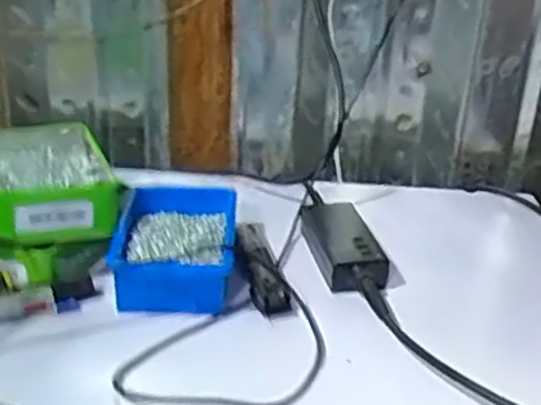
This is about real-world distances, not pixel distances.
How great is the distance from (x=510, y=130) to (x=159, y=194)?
460 mm

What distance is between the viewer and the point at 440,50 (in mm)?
930

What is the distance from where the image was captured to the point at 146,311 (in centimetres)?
62.5

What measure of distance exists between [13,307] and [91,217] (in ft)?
0.307

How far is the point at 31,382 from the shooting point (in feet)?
1.792

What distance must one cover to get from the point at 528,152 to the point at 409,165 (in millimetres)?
145

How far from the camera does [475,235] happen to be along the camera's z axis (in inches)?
31.05

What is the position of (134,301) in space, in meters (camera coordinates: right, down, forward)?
(-0.109, 0.080, 0.620)

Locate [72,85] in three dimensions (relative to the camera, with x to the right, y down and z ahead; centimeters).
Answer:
(-25.8, -15.2, 101.1)

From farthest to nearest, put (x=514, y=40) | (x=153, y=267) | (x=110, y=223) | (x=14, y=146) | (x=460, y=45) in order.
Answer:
(x=460, y=45) > (x=514, y=40) > (x=14, y=146) > (x=110, y=223) > (x=153, y=267)

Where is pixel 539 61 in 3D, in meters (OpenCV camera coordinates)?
(0.304, -0.160, 0.871)

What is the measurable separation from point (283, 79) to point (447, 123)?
0.756ft

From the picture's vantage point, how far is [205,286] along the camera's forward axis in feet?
1.994

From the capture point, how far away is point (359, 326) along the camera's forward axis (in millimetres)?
629

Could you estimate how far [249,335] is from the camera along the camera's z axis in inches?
23.88

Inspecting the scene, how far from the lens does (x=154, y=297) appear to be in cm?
61.3

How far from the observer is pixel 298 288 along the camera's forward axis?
672 mm

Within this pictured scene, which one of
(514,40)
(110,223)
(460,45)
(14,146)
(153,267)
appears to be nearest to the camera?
(153,267)

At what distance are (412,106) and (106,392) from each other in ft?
1.853

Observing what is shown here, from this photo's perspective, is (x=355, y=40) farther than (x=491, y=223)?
Yes

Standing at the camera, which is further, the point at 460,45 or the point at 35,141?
the point at 460,45

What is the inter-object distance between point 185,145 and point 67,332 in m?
0.395

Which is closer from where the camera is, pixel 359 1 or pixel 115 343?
pixel 115 343
